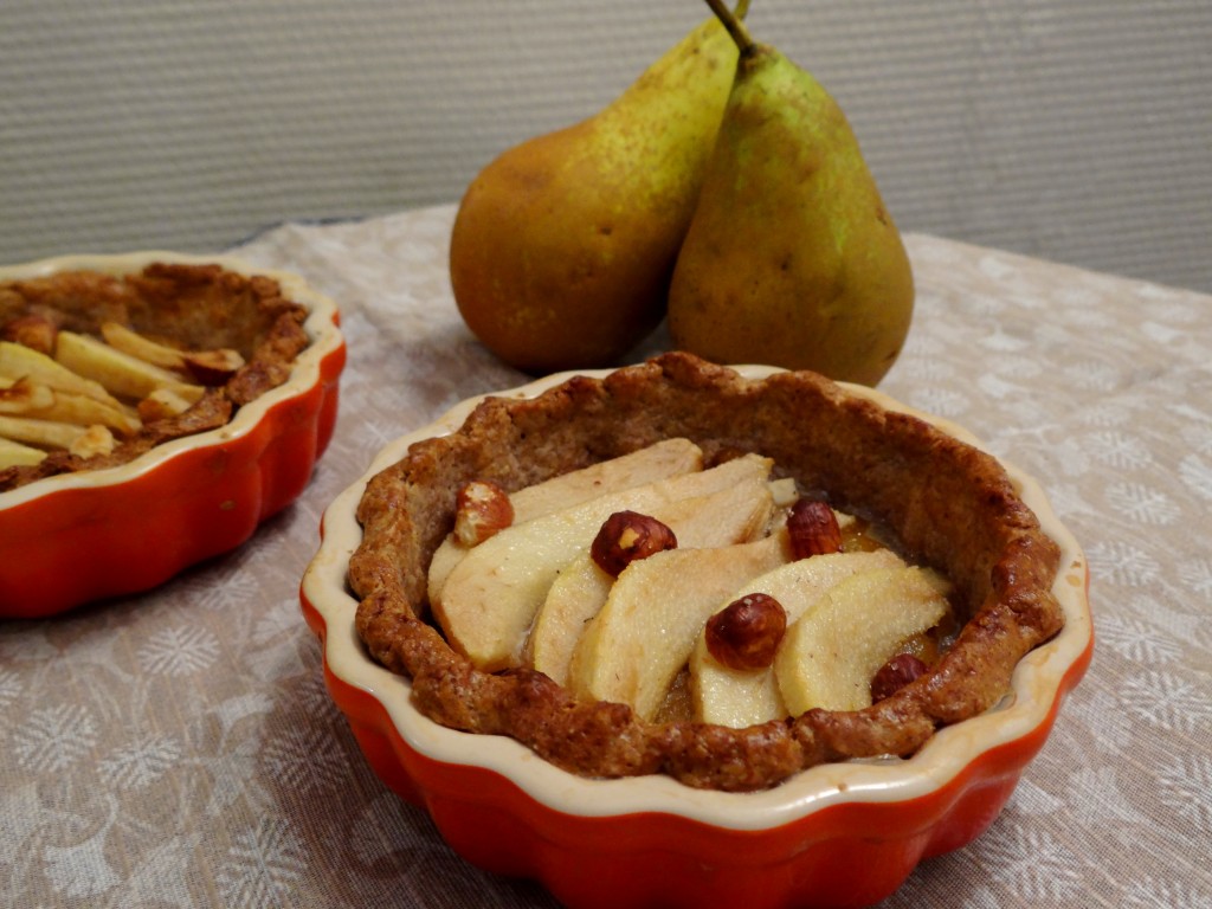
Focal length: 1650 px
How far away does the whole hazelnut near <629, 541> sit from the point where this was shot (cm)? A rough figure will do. The depth is 25 cm.
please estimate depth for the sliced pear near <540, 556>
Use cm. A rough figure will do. Somewhere near 25 cm.
